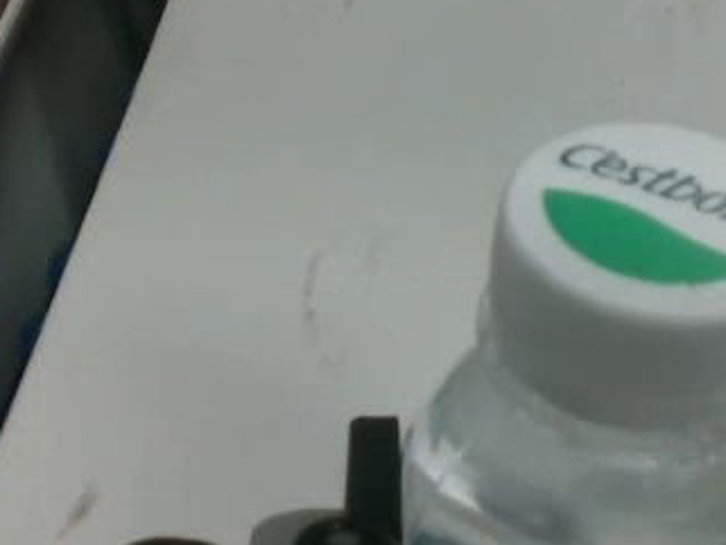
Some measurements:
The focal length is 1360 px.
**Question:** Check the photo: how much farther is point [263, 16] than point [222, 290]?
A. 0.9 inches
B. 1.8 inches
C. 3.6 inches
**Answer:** C

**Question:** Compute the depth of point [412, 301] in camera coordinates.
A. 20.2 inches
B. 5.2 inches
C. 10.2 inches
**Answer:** A

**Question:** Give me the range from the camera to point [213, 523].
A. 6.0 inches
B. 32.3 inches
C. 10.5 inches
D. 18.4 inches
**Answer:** D

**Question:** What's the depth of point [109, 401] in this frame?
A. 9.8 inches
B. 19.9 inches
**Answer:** B

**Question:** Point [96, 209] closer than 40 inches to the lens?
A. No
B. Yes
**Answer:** B

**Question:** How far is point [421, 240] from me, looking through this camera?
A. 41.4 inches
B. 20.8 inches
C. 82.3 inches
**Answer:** B

